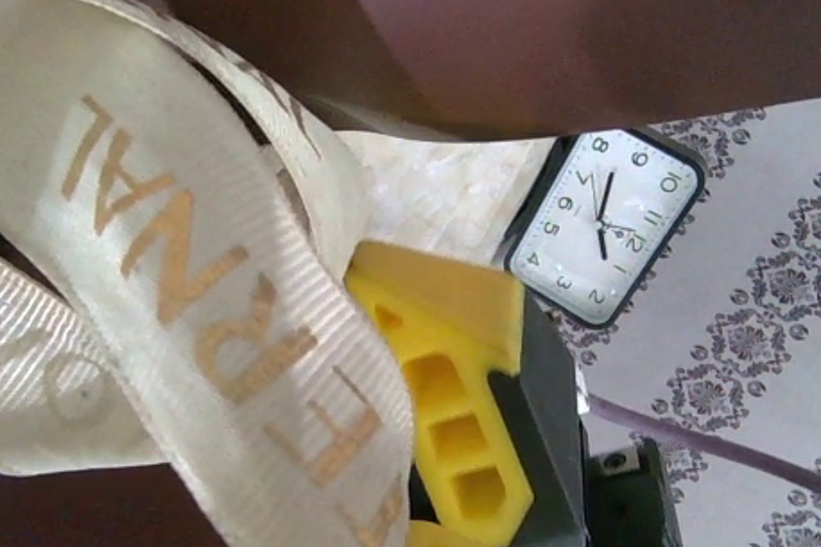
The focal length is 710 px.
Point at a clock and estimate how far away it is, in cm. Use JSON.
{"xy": [604, 228], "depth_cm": 51.7}
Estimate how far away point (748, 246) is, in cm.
61.8
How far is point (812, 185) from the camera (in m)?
0.60
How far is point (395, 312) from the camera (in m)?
0.13
